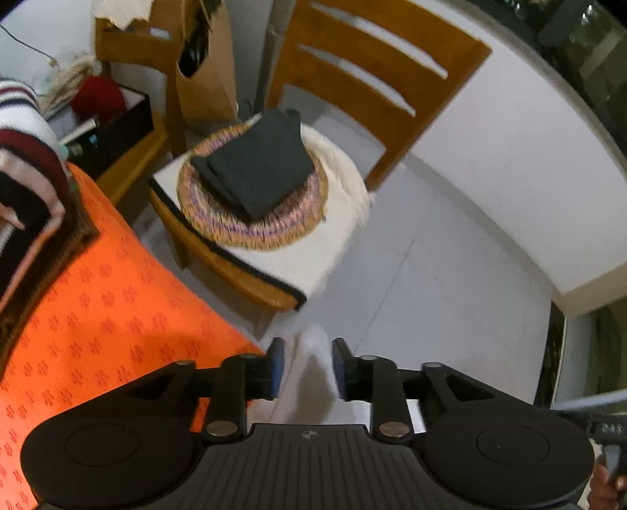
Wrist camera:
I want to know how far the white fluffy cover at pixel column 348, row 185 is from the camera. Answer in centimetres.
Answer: 68.9 centimetres
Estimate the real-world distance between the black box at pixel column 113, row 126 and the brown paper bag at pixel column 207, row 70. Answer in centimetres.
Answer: 26.0 centimetres
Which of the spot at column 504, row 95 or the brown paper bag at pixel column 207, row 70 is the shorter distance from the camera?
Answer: The brown paper bag at pixel column 207, row 70
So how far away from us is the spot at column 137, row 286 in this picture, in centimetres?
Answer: 17.4 centimetres
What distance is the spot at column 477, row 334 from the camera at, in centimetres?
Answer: 118.5 centimetres
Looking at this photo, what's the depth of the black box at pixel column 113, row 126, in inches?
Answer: 19.8 inches
